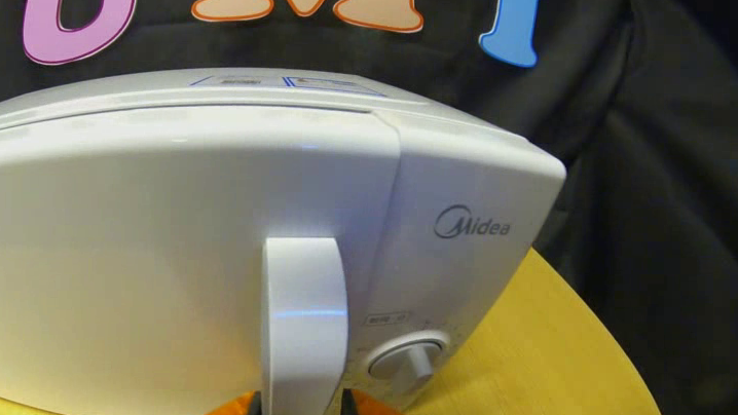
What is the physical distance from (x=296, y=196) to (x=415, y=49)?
0.502 meters

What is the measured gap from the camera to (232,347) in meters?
0.106

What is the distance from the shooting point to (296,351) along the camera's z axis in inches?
2.71

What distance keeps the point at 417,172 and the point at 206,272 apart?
2.67 inches

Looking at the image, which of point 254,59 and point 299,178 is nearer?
point 299,178

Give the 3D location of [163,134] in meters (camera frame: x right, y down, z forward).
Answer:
(-0.046, -0.022, 0.064)

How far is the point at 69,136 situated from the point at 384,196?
0.086 metres

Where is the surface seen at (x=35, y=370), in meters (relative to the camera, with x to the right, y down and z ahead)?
(-0.180, 0.096, 0.085)

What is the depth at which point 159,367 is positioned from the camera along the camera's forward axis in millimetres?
103

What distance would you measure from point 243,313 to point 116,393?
11.4 cm

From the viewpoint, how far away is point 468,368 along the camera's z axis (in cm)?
28.8

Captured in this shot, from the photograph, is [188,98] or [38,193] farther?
[188,98]

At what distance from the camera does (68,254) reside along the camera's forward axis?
2.68 inches

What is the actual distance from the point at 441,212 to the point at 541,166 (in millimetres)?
40

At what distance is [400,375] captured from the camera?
0.444ft

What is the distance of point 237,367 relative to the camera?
0.113m

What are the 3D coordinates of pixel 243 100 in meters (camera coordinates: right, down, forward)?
(-0.036, -0.038, 0.089)

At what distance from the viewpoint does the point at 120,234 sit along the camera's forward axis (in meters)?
0.071

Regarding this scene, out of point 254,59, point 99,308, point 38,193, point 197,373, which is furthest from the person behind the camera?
point 254,59

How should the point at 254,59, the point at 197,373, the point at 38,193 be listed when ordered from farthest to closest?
1. the point at 254,59
2. the point at 197,373
3. the point at 38,193

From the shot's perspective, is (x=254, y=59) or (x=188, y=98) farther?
(x=254, y=59)

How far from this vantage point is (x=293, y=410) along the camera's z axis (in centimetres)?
8.2

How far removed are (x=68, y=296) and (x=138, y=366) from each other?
0.052 metres
